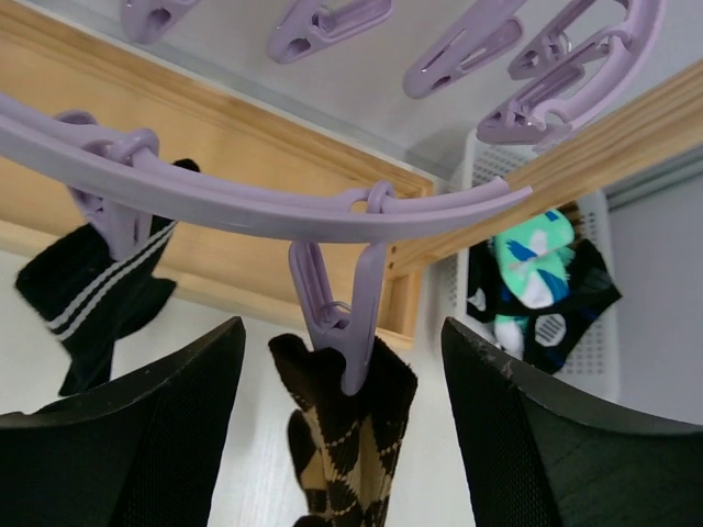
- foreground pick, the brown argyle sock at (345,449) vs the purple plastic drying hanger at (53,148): the purple plastic drying hanger
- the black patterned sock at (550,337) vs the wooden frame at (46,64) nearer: the wooden frame
